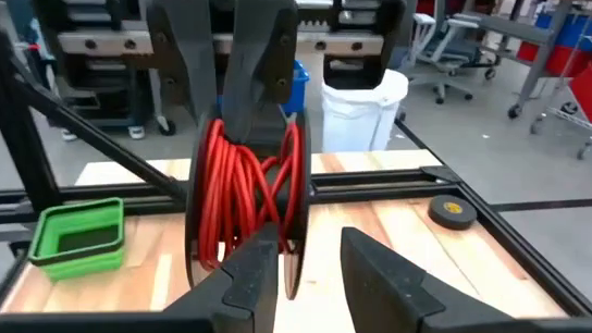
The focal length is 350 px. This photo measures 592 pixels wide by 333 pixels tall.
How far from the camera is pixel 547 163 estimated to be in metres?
2.471

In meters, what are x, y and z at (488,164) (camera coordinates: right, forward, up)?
(1.282, 2.414, 0.009)

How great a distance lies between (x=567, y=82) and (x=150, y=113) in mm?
3195

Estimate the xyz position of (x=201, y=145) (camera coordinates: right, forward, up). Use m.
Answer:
(-0.032, 0.119, 0.007)

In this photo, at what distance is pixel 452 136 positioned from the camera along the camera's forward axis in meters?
2.776

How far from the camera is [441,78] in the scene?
357.9cm

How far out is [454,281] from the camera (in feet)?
1.649

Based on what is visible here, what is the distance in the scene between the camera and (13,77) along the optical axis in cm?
43.4

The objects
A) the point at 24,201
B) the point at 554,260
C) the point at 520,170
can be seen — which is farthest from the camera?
the point at 520,170

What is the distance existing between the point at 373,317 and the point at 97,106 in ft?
9.090

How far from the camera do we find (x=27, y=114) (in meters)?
0.462

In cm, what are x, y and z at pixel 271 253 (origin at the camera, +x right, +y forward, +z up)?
(-0.6, 8.4, -2.1)

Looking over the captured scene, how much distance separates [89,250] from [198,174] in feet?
1.375

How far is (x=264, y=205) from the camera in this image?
12.0cm

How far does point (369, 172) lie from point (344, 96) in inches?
41.23

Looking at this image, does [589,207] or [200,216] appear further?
[589,207]

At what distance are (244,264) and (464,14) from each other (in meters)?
4.014

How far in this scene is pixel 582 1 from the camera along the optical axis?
2755mm

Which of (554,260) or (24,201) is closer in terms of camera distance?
(24,201)

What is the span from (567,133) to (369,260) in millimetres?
3568

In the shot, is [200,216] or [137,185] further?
[137,185]

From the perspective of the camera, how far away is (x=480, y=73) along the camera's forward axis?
4.223 meters

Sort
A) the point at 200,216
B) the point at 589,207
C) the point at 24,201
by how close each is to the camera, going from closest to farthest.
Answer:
the point at 200,216 → the point at 24,201 → the point at 589,207
